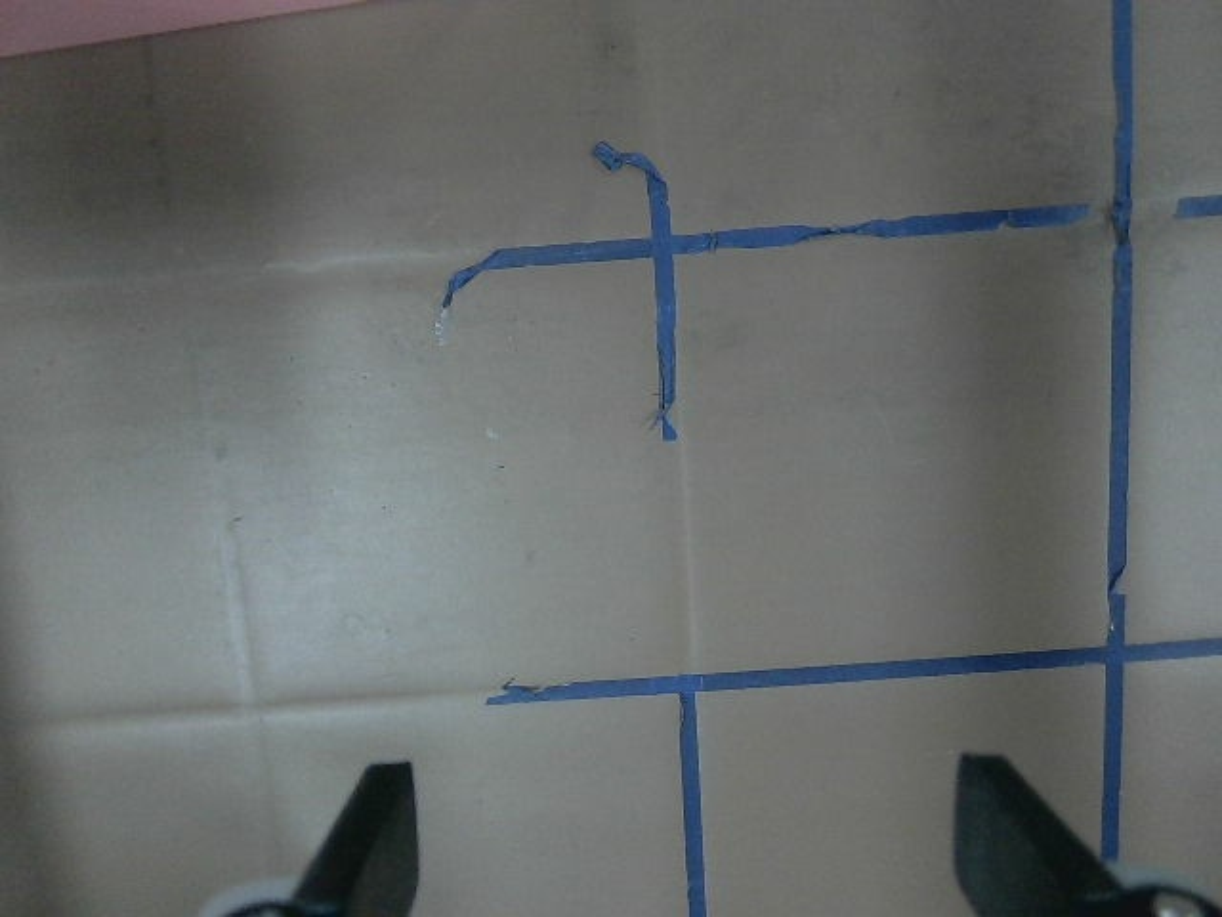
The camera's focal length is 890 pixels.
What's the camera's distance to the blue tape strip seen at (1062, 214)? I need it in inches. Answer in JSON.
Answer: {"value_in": 18.1}
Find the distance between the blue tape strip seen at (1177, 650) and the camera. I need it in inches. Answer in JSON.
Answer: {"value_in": 19.5}
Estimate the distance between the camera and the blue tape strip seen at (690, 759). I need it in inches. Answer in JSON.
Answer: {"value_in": 20.0}
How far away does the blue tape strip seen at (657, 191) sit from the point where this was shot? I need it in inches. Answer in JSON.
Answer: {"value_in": 18.1}
